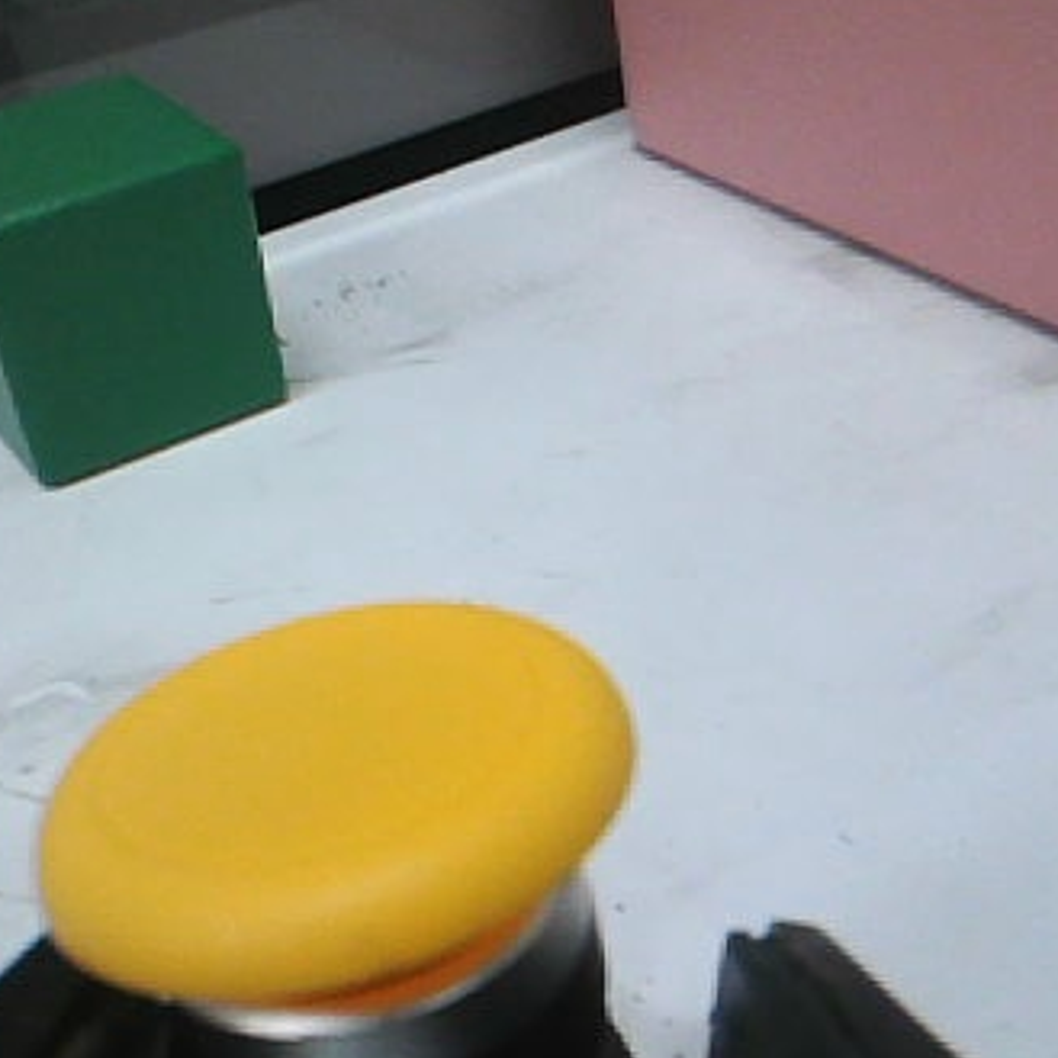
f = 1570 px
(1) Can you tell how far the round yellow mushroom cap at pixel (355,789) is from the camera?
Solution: The round yellow mushroom cap at pixel (355,789) sits about 10.1 cm away.
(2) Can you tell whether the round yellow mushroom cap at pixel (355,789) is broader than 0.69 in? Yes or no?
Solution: yes
